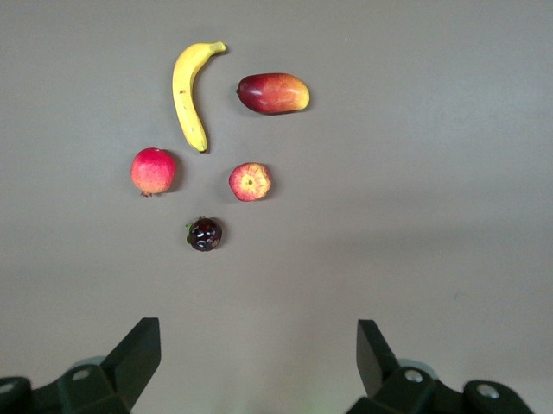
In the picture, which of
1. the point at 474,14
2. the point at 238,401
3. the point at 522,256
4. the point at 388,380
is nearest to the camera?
the point at 388,380

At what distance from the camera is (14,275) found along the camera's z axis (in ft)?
2.18

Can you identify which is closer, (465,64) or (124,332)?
(465,64)

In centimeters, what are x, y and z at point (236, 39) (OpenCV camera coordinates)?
(-7.6, -30.4, 58.9)

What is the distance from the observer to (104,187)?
2.079 ft

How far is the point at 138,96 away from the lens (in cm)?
60.7

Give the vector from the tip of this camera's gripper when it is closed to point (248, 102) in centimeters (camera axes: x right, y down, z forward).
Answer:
(-4.2, -24.6, 40.0)

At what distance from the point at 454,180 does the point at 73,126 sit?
0.71 meters

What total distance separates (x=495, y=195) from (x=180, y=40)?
64.6 cm

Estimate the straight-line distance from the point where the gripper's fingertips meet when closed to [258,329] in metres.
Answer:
0.54

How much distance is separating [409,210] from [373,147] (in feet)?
0.46

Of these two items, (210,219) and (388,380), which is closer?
(388,380)

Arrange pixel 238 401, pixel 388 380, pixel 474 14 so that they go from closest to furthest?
pixel 388 380 < pixel 474 14 < pixel 238 401

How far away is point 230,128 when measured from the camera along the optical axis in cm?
61.4

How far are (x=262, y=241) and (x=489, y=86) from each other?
1.640 feet

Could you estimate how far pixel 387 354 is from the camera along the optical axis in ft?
0.39

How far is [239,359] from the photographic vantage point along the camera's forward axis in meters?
0.69

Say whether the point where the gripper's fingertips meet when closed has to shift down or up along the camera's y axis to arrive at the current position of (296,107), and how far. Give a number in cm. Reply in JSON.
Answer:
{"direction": "up", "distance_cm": 24.0}

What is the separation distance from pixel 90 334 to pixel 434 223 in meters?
0.72

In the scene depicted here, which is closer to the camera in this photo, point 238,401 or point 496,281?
point 496,281

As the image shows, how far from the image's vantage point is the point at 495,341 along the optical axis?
671 millimetres

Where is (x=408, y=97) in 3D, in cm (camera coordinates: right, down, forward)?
(23.3, -20.4, 60.1)

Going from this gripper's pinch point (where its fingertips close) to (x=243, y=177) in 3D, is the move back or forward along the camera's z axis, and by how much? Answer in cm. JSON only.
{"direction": "forward", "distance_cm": 40.2}

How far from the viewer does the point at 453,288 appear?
2.149ft

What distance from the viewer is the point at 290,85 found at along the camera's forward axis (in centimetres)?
55.6

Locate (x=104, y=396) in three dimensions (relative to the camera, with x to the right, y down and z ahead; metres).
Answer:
(-0.048, 0.051, 0.091)

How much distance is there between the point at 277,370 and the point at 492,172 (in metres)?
0.57
